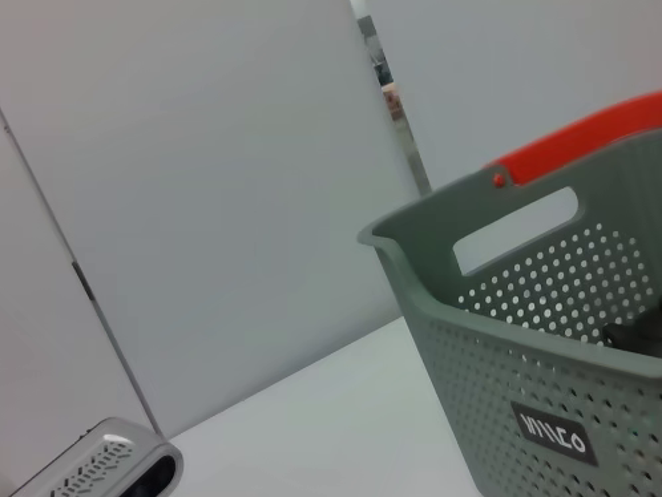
Give me the range from the camera to the surface at (358, 137). Use millimetres. Tell me briefly.
Answer:
914 millimeters.
Give me the range from the camera to the surface at (254, 157). Use millimetres. Tell me briefly.
Answer:
875 millimeters.
Give me the range from the camera to the surface at (234, 436). Use millimetres. Tell me briefly.
Answer:
794 millimeters.
Give me the range from the camera to the surface at (5, 396). Use millimetres. Tell me briefly.
Answer:
810 millimeters.
